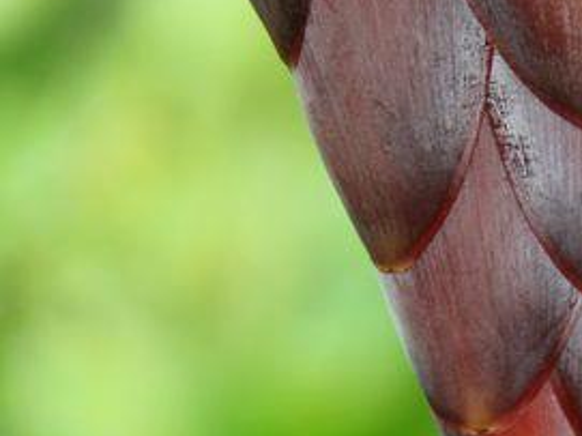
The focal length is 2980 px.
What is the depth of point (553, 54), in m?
0.454
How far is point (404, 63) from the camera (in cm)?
47.2
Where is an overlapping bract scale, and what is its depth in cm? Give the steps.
Position in the image: (482, 303)
Edge pixels: (477, 430), (488, 125)
Size in the image = sqrt((488 - 477)^2 + (430 - 125)^2) = 305 px
True size: about 5.0 cm
Depth = focal length * true size / size in the image = 2980 * 5.0 / 305 = 48.9 cm
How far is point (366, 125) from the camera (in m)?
0.474
